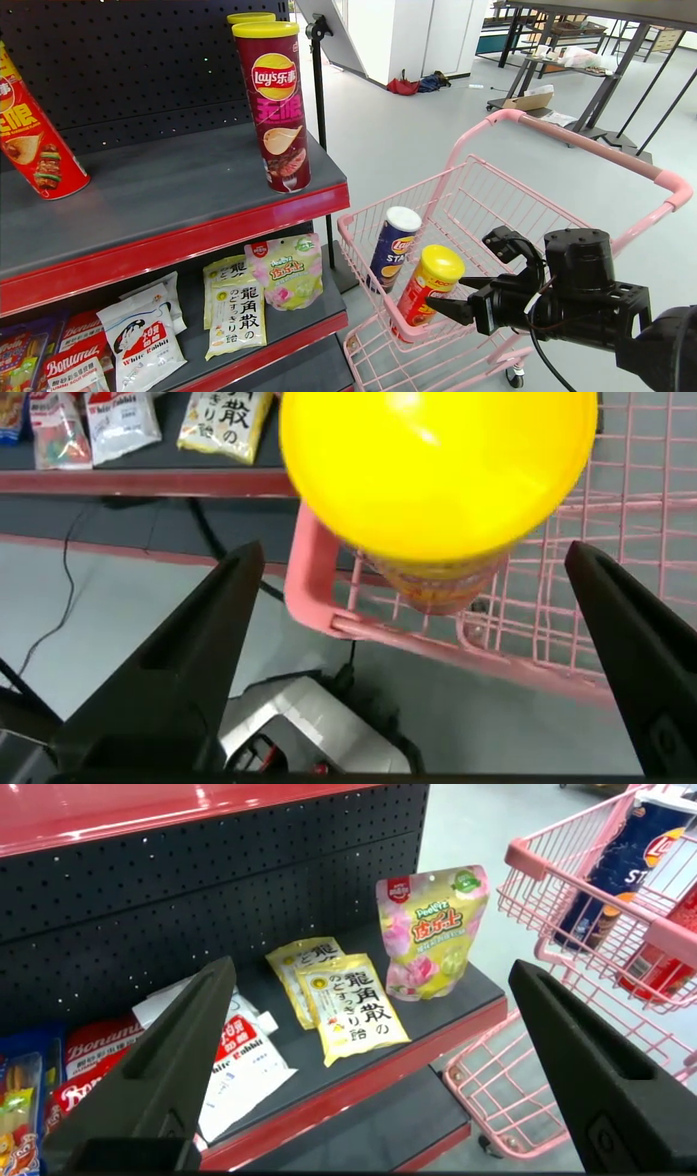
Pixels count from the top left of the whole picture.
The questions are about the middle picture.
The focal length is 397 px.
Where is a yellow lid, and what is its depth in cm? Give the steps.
Position in the image: (439, 435)
Edges: (283, 457), (587, 457)
Span in the image = 587 - 283 = 304 px
Real span ~ 6.6 cm
Distance = focal length * real span / span in the image = 397 * 6.6 / 304 = 8.6 cm
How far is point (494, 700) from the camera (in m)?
0.835
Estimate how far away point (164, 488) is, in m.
0.598
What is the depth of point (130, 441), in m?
0.574
